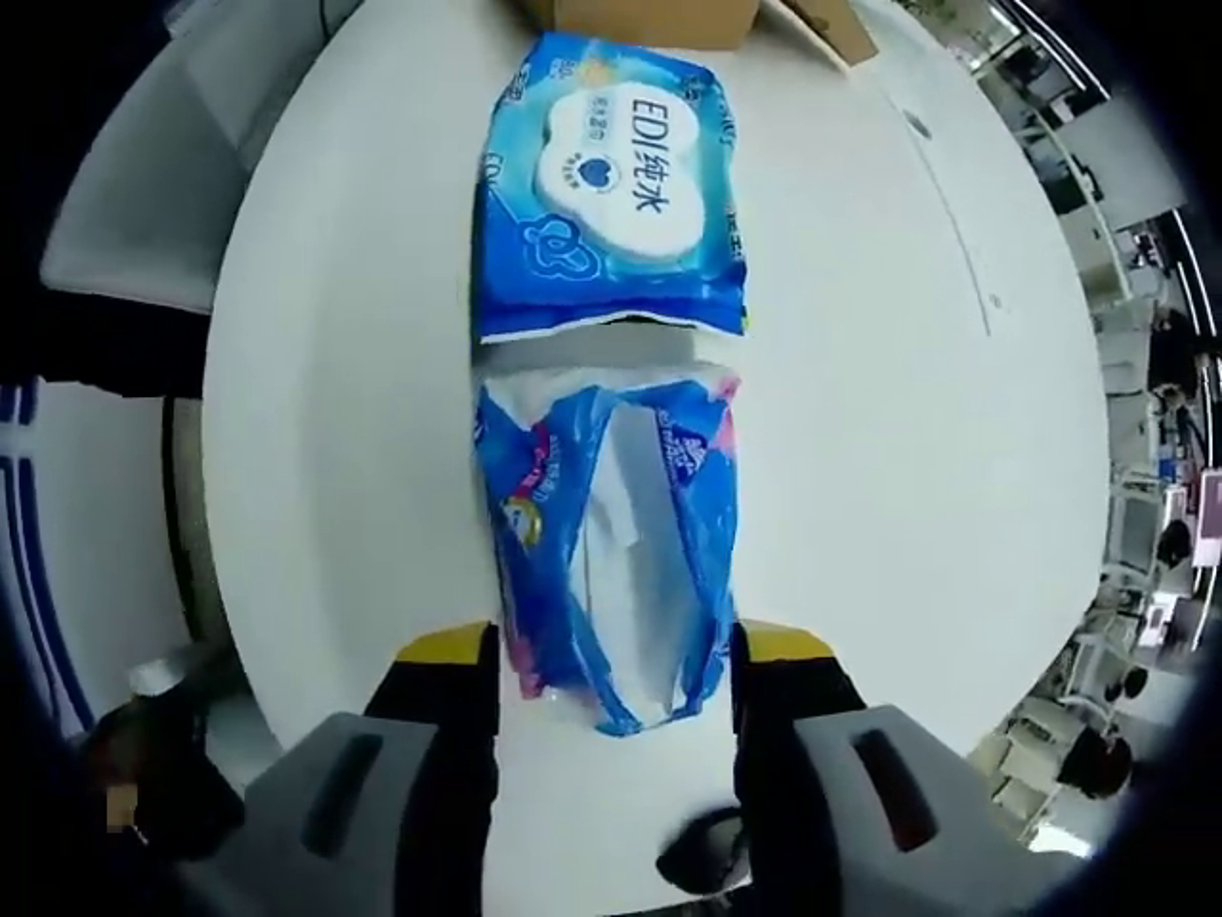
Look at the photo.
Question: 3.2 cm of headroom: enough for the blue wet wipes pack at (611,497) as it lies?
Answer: no

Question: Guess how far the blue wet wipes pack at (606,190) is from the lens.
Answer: 13.8 cm

